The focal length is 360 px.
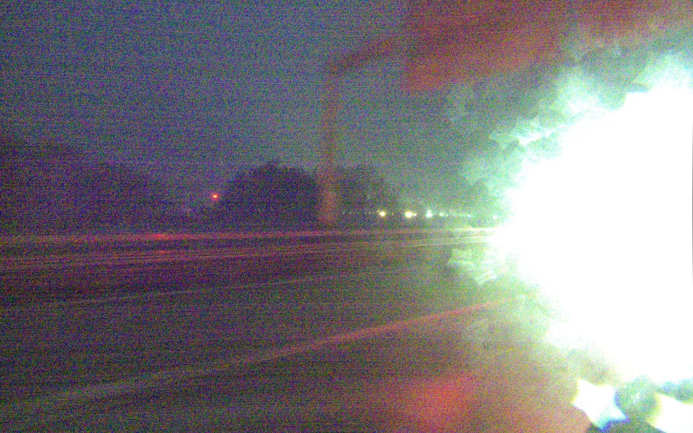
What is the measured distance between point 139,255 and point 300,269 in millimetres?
4281

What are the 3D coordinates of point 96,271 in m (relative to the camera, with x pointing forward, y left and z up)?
(8.56, 5.86, -1.35)

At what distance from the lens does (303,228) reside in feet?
42.6

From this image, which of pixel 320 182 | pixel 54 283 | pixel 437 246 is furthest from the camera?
pixel 437 246

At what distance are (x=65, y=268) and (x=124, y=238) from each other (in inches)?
51.6

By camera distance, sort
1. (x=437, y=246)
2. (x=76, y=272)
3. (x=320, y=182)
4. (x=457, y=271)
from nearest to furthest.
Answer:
(x=76, y=272)
(x=457, y=271)
(x=320, y=182)
(x=437, y=246)

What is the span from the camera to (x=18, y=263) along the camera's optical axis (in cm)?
761

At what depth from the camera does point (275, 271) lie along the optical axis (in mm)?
10442

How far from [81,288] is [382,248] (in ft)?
31.6

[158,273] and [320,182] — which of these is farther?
[320,182]

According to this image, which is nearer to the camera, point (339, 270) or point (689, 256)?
point (339, 270)

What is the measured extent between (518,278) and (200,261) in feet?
27.9

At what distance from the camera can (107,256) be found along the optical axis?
8.49 m

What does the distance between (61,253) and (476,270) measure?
10665 mm

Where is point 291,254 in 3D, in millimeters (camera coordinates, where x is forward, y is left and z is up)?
(11575, 1613, -1321)

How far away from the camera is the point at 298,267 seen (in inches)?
427

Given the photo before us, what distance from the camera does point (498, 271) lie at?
10428 mm

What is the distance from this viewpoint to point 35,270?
801 centimetres

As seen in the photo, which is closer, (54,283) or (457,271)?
(54,283)

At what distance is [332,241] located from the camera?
12.4 m

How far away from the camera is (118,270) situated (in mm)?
8725

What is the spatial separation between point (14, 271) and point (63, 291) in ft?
4.34

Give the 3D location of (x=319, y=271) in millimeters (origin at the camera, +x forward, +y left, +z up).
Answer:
(11519, 723, -1840)
